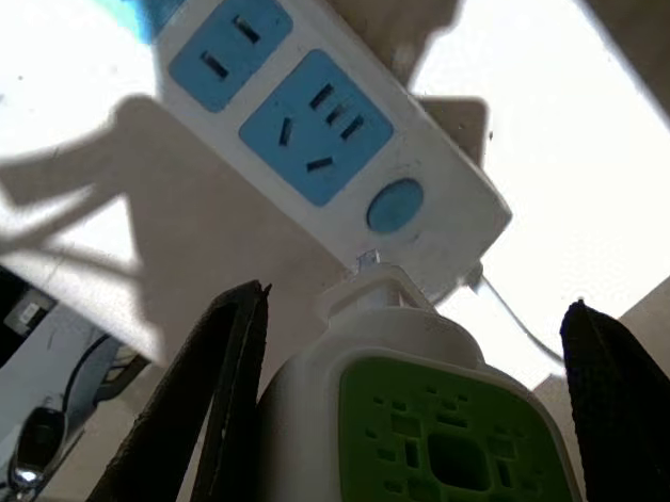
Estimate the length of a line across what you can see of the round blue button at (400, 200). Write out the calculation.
Real size ≈ 2.1 cm
Opposite edges: (371, 230), (418, 183)
Apparent size = √((418 − 371)² + (230 − 183)²) = 66 px
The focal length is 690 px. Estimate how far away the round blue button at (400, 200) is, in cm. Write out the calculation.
Depth = focal length × real size ÷ apparent size = 690 × 2.1 ÷ 66 = 22.0 cm
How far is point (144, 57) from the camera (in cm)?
18.6
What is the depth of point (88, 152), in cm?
22.6
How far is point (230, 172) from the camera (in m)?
0.236
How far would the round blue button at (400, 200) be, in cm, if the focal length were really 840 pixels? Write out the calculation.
Depth = focal length × real size ÷ apparent size = 840 × 2.1 ÷ 66 = 26.7 cm
